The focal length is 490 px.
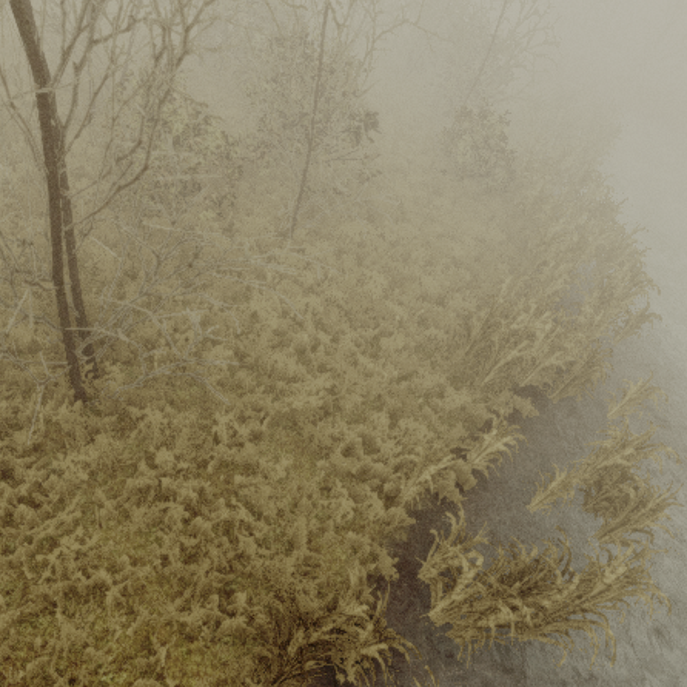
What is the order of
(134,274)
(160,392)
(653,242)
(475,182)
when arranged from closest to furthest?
(160,392) < (134,274) < (475,182) < (653,242)

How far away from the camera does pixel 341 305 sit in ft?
33.7

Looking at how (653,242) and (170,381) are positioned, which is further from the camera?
(653,242)

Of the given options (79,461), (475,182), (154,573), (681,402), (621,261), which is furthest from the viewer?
(475,182)

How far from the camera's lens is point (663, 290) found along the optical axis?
52.0 ft

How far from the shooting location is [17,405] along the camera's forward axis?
691 centimetres

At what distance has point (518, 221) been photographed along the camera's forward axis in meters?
14.0

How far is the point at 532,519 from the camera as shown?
8.36m

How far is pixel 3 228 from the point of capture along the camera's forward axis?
29.0 feet

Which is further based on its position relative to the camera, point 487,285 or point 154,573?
point 487,285

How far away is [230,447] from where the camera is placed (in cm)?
751

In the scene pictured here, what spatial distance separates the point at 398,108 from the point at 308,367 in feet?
44.1

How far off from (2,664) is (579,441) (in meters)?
9.38

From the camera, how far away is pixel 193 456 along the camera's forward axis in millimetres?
6710

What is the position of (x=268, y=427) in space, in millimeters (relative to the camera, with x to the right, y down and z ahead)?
(-1159, 1274, 7947)

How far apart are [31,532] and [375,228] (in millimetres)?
9678

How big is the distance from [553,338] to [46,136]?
8.61 m

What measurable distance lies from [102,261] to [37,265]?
3.47ft

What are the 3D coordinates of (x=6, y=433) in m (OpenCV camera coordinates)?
(-4.42, 1.14, 6.78)

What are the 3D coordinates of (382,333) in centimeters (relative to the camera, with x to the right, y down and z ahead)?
(82, -25, 1014)

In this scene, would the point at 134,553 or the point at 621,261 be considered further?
the point at 621,261

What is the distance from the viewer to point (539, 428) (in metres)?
9.78
